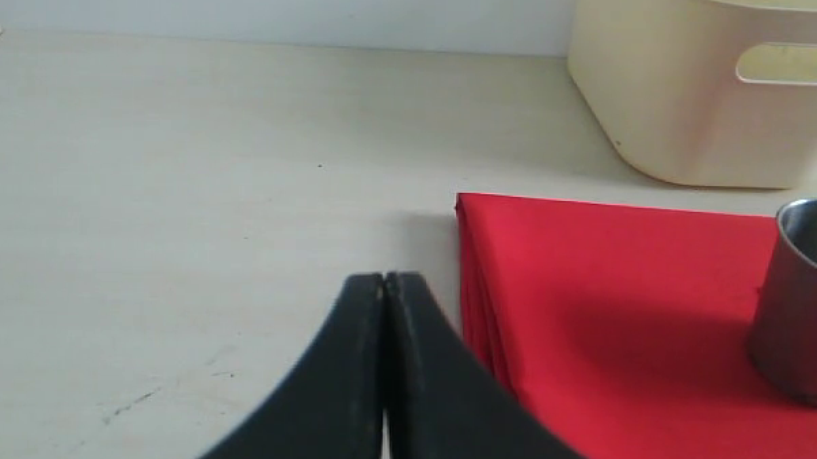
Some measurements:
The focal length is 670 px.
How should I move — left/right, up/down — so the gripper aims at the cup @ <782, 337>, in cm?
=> 18.0 to the right, 11.7 down
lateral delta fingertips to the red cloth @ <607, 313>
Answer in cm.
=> 11.6 to the right
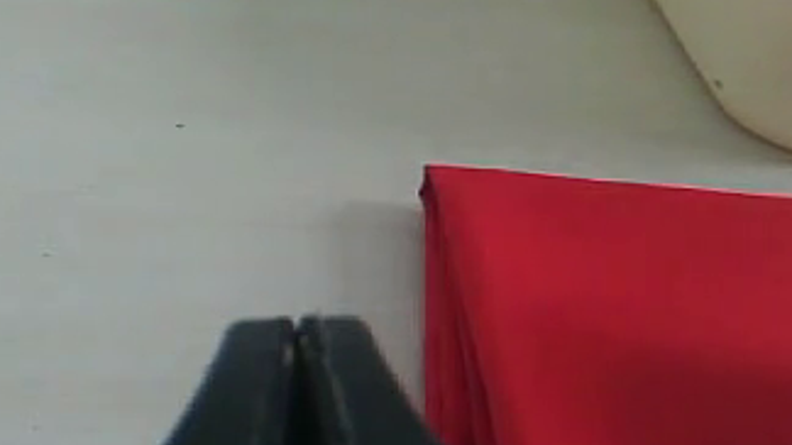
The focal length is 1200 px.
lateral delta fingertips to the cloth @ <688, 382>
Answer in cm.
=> 11.4 to the right
